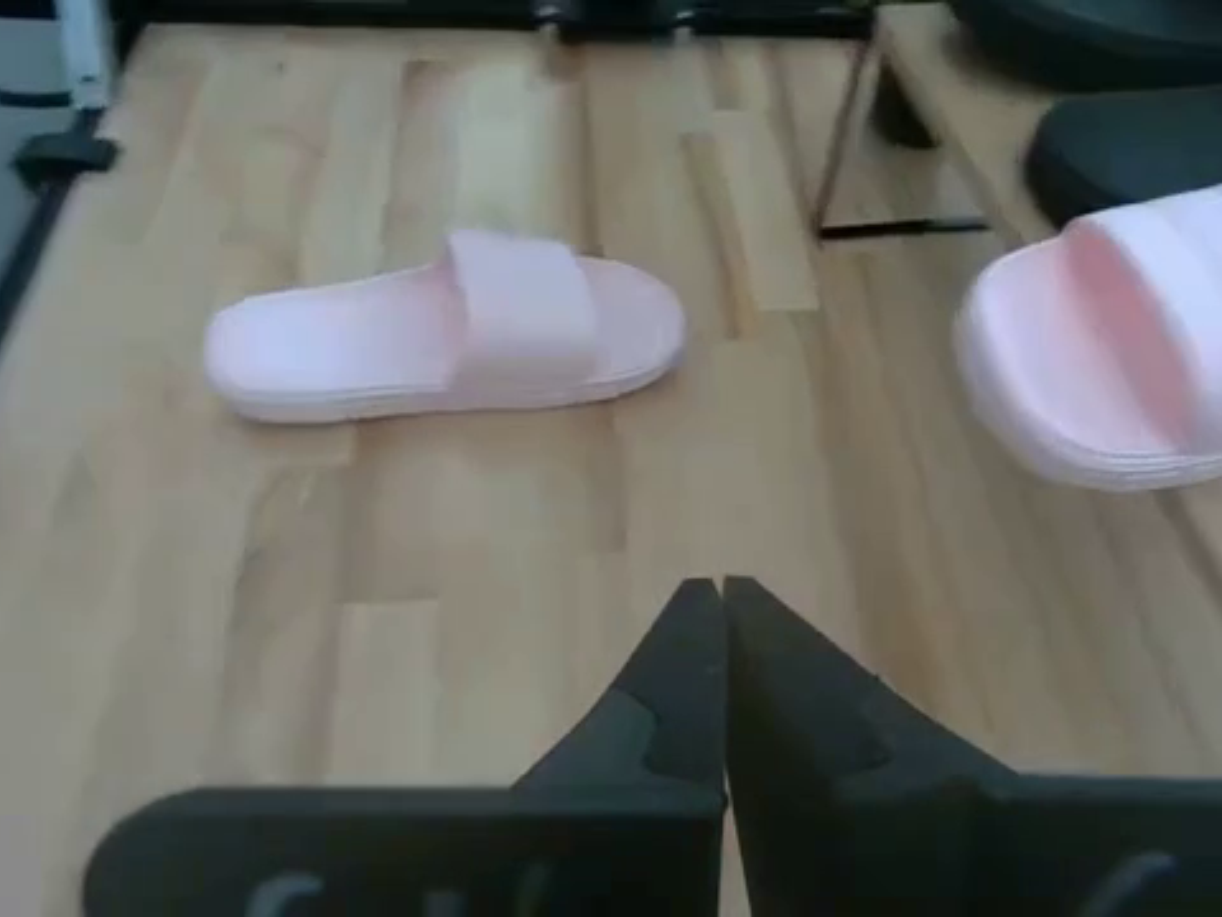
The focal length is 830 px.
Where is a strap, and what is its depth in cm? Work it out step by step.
Location: (518, 276)
Edge pixels: (465, 310), (592, 302)
Apparent size = √((592 − 465)² + (310 − 302)²) = 127 px
True size ≈ 6.7 cm
Distance = focal length × true size / apparent size = 830 × 6.7 / 127 = 43.8 cm
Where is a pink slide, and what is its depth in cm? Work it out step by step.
Location: (518, 327)
Edge pixels: (207, 338), (677, 308)
Apparent size = √((677 − 207)² + (338 − 308)²) = 471 px
True size ≈ 25.0 cm
Distance = focal length × true size / apparent size = 830 × 25.0 / 471 = 44.1 cm
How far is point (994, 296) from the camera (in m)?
0.28
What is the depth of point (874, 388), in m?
0.48
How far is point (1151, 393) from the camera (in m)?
0.25
